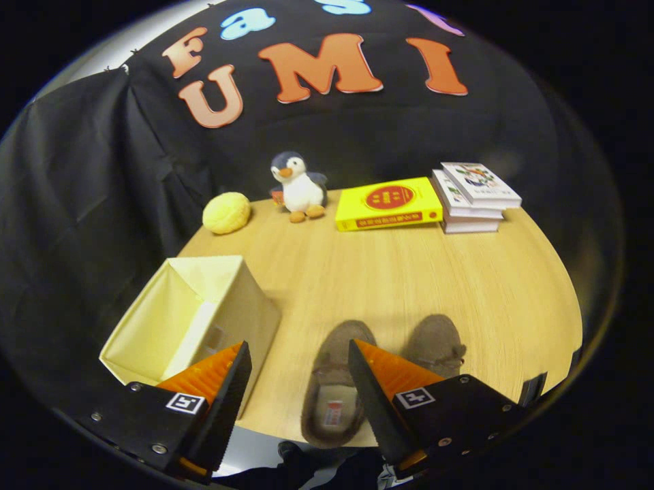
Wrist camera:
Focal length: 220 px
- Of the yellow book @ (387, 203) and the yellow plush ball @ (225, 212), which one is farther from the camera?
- the yellow plush ball
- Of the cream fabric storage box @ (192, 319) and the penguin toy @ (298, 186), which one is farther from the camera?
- the penguin toy
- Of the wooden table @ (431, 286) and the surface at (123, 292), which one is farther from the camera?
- the surface at (123, 292)
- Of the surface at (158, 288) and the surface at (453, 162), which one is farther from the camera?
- the surface at (453, 162)
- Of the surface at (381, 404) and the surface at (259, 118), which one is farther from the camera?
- the surface at (259, 118)
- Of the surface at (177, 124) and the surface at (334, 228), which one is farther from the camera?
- the surface at (177, 124)
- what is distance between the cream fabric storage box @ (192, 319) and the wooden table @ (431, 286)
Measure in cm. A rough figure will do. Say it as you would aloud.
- fifty centimetres
